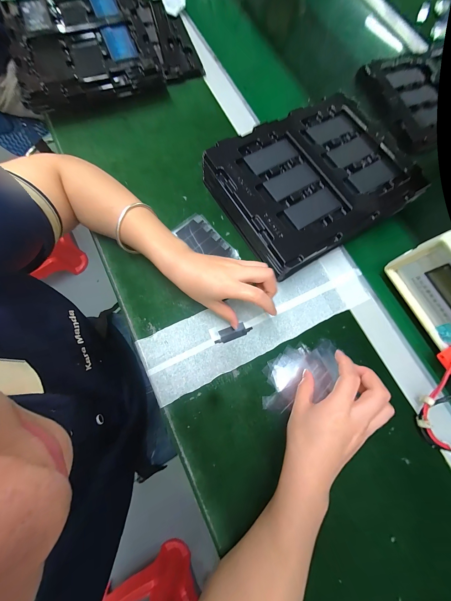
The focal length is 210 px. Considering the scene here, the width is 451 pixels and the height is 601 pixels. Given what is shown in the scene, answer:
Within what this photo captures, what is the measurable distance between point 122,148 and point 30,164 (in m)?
0.22

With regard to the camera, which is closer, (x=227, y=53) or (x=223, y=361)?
(x=223, y=361)

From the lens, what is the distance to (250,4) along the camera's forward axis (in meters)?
0.74

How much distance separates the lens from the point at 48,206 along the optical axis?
0.774 ft

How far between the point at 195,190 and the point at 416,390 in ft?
1.45

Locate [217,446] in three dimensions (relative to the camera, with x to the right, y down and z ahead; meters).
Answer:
(-0.010, 0.182, 0.256)

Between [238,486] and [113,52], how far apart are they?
0.72 meters

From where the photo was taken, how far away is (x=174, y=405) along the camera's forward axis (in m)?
0.27

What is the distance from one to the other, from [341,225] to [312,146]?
5.47 inches

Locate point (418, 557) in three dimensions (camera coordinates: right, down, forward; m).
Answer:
(0.222, 0.296, 0.235)

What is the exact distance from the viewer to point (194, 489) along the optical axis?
245mm

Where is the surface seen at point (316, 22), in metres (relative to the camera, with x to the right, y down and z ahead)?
(0.376, -1.145, 0.881)

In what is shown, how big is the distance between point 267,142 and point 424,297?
0.32m

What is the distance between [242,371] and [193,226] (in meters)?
0.23

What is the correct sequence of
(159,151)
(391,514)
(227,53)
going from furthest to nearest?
1. (227,53)
2. (159,151)
3. (391,514)

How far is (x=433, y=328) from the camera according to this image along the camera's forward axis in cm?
28.7

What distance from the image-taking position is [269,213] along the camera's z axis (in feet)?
0.95

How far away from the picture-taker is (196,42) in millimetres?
466

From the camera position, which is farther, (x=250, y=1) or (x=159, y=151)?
(x=250, y=1)

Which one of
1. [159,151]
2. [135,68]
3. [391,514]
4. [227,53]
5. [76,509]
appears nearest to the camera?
[76,509]

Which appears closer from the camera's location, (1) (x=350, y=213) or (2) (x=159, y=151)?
(1) (x=350, y=213)

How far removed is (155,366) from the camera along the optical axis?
278 mm

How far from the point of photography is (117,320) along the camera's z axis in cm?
46.0
